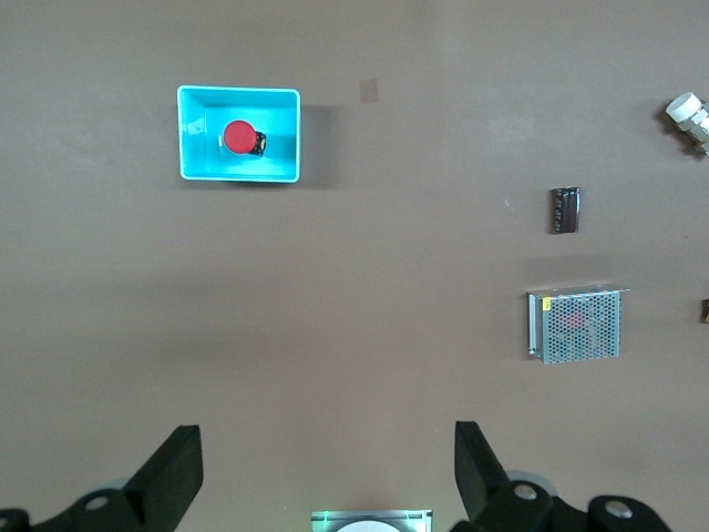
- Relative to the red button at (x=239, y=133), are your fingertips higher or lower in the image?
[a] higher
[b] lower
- b
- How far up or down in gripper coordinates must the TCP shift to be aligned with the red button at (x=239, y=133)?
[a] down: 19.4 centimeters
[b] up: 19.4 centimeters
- b
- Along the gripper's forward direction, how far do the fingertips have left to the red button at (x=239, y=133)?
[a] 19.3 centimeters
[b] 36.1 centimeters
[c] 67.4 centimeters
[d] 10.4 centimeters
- b
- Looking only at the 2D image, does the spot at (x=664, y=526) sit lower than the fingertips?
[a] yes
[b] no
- a
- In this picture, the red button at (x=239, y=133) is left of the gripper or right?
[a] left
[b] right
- a
